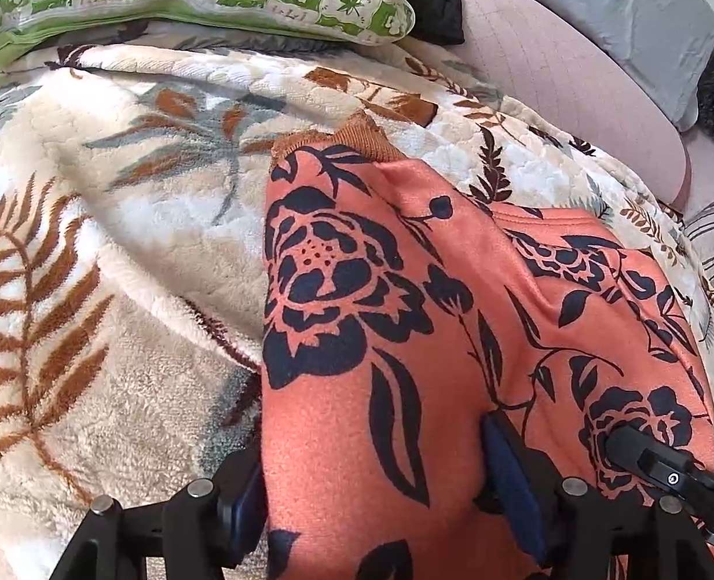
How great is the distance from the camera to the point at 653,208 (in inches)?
20.08

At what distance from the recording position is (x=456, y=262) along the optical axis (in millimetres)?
142

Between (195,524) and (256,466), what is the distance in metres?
0.025

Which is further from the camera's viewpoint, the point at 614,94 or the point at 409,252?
the point at 614,94

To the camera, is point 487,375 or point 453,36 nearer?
point 487,375

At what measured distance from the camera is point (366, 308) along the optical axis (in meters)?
0.092

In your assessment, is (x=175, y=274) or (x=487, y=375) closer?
(x=487, y=375)

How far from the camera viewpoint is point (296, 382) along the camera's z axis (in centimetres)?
8.1

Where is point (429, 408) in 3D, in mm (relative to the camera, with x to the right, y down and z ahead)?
(18, 29, 83)

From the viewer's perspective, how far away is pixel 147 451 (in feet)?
0.318

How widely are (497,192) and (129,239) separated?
0.890 feet

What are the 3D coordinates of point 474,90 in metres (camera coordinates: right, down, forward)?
(0.152, -0.275, 0.409)

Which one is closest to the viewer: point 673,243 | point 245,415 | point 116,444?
point 116,444

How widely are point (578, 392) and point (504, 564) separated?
3.56 inches

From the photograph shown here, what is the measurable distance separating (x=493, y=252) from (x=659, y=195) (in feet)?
2.320

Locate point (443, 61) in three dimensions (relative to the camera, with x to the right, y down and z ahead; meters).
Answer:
(0.106, -0.303, 0.385)

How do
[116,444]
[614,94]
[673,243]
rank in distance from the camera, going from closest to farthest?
[116,444], [614,94], [673,243]

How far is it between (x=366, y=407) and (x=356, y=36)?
0.352 m

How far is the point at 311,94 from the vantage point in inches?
9.00

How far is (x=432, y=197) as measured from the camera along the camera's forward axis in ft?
0.508

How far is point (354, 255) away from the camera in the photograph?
10.4cm

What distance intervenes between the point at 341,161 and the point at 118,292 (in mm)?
105

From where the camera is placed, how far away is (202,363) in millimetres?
123
